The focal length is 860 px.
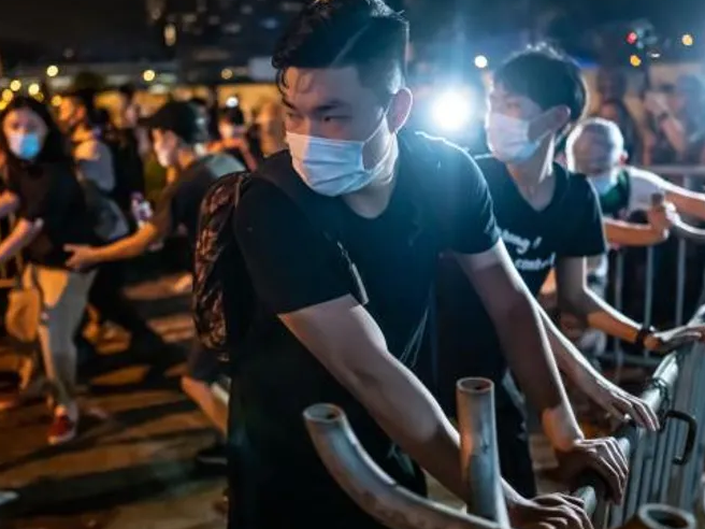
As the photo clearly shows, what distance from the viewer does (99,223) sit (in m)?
5.78

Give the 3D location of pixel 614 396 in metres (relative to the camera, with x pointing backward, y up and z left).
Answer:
(-2.16, -0.33, -0.66)

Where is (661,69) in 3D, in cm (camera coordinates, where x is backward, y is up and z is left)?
(-1064, 241, -382)

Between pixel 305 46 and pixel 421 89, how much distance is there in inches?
251

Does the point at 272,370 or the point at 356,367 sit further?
the point at 272,370

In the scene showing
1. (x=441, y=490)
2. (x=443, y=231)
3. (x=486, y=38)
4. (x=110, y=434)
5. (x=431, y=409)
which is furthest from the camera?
(x=486, y=38)

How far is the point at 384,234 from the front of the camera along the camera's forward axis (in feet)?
6.56

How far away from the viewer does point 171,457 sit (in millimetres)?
5247

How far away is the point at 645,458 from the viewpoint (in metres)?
2.25

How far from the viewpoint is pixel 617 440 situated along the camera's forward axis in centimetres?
197

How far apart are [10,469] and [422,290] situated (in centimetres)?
391

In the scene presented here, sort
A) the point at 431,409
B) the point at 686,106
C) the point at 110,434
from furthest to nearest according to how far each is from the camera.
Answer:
the point at 686,106
the point at 110,434
the point at 431,409

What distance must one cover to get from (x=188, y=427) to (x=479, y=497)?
476cm

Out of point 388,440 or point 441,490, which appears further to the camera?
point 441,490

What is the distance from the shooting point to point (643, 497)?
2325 millimetres

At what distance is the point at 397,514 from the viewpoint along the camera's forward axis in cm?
115

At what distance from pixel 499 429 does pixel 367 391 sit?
147 centimetres

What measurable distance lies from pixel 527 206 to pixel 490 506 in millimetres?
2048

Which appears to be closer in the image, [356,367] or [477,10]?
[356,367]

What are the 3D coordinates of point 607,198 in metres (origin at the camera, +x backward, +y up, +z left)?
(-5.10, 0.39, -1.52)

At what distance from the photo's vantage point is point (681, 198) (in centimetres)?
485

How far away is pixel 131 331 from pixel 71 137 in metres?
1.98

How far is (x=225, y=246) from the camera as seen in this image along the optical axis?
208 centimetres
